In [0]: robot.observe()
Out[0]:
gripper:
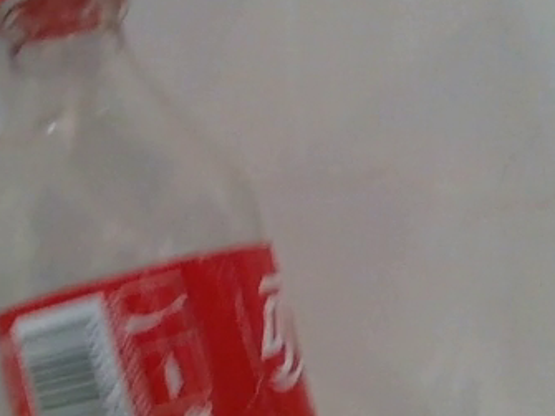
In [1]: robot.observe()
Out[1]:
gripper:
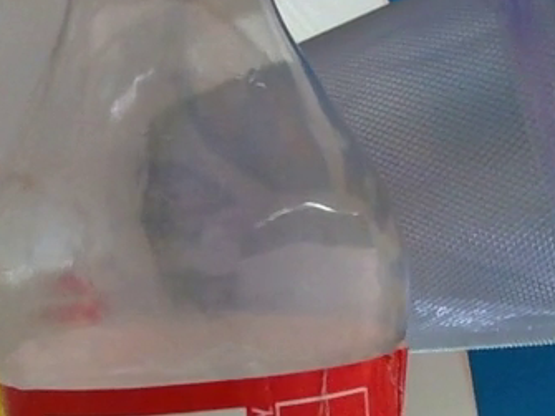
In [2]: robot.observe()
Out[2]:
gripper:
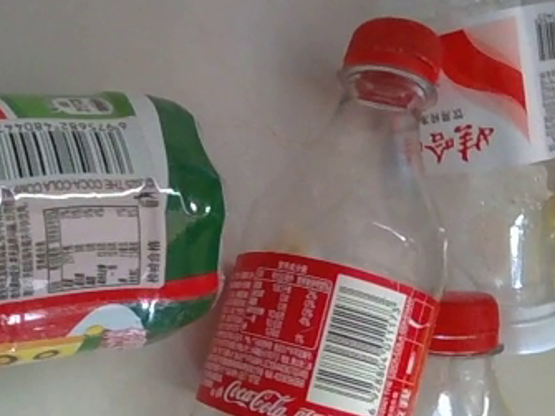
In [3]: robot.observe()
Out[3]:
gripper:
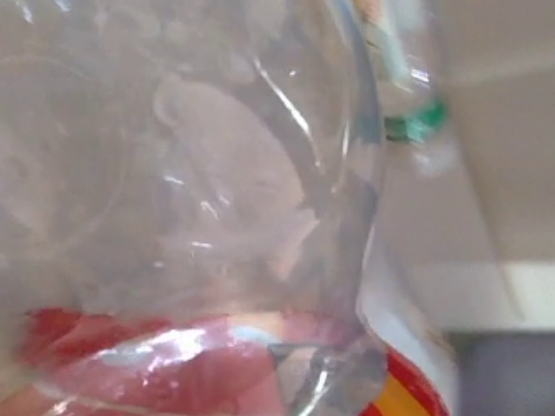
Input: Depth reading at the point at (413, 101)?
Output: ~38.4 centimeters
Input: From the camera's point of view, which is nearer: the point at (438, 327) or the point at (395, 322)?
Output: the point at (395, 322)
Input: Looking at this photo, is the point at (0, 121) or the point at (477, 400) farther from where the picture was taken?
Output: the point at (477, 400)
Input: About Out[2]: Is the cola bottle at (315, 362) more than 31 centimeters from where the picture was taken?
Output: nope
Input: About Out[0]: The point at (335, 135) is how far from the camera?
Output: ~20.1 centimeters
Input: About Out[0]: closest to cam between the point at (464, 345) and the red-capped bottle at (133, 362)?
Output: the red-capped bottle at (133, 362)
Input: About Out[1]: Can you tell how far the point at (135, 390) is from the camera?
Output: ~6.0 centimeters
